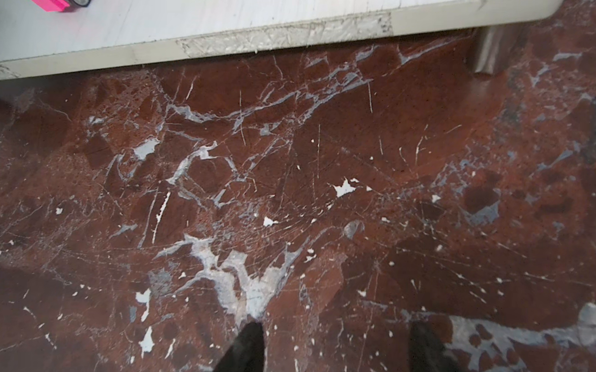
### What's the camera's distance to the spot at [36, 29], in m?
I'd say 0.222 meters.

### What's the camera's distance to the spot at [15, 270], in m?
I'd say 0.255 meters.

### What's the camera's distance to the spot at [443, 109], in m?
I'd say 0.177 meters.

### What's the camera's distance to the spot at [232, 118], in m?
I'd say 0.229 meters.

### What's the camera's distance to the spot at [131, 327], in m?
I'd say 0.208 meters.

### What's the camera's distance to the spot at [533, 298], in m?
I'd say 0.138 meters.

